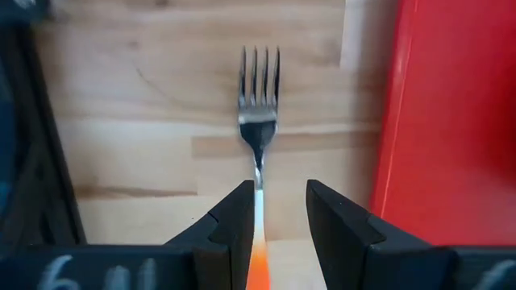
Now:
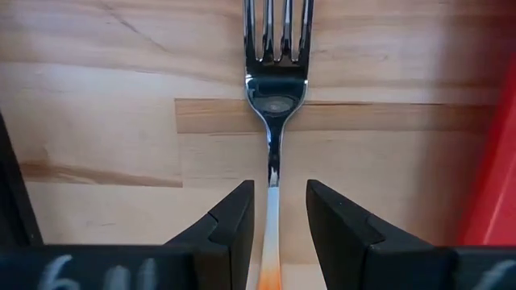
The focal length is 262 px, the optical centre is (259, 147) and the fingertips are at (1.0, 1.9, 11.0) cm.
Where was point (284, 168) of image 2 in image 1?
[265, 178]
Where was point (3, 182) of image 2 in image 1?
[66, 201]
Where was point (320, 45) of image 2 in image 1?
[282, 100]
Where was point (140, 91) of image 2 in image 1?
[166, 133]
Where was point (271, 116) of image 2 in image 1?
[256, 145]
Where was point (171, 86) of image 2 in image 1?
[186, 130]
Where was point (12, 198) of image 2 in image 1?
[71, 212]
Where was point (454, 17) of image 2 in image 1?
[358, 84]
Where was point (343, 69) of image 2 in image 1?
[296, 114]
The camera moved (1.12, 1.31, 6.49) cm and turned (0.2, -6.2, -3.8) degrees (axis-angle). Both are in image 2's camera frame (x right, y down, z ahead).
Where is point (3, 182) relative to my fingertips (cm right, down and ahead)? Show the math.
Match in image 1: (66, 201)
Lens distortion: small
Corrected for the turn = (66, 201) rotated by (-0.2, 6.2, 3.8) degrees = (104, 187)
Disparity in x = 104 - 3 = 101 px
Pixels from centre = 104 - 259 = -155 px
Depth = (focal length * move right - pixels from centre * move ahead) / disparity = (262 * 1.12 - (-155) * 6.49) / 101 = (293.44 - (-1005.95)) / 101 = 1299.39 / 101 = 12.9 cm
Right of the camera: about -12.8 cm
Down from the camera: about 1.7 cm
From the fingertips = (right, down, depth) - fingertips = (-12.8, 1.7, 12.9) - (1.0, 1.9, 11.0) = (-13.8, -0.2, 1.9) cm
Would the fingertips close on that exact spot? no
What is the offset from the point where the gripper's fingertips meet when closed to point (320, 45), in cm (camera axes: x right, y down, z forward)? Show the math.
Match in image 1: (282, 100)
Lens distortion: small
Corrected for the turn = (282, 100) rotated by (-0.2, 6.2, 3.8) degrees = (314, 103)
Disparity in y = 103 - 45 = 58 px
Pixels from centre = 103 - 147 = -44 px
Depth = (focal length * move down - pixels from centre * move ahead) / disparity = (262 * 1.31 - (-44) * 6.49) / 58 = (343.22 - (-285.56)) / 58 = 628.78 / 58 = 10.8 cm
Right of the camera = (x - centre x) * depth / focal length = (320 - 259) * 10.8 / 262 = 2.5 cm
Down from the camera = (y - centre y) * depth / focal length = (45 - 147) * 10.8 / 262 = -4.2 cm
From the fingertips = (right, down, depth) - fingertips = (2.5, -4.2, 10.8) - (1.0, 1.9, 11.0) = (1.5, -6.1, -0.2) cm
Would the fingertips close on that exact spot? no
